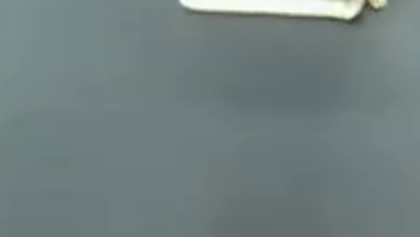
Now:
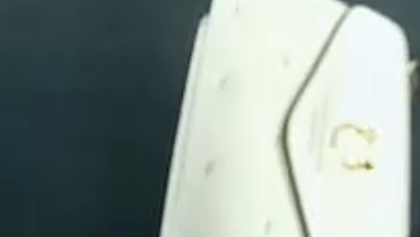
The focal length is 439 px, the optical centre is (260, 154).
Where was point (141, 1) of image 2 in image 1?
[191, 10]
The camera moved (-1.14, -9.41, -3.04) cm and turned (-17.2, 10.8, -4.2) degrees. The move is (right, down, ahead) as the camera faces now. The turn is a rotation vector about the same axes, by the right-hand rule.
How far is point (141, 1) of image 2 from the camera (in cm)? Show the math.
Same point in image 1: (191, 10)
Lens distortion: too large to triangulate
Estimated depth: about 28.7 cm
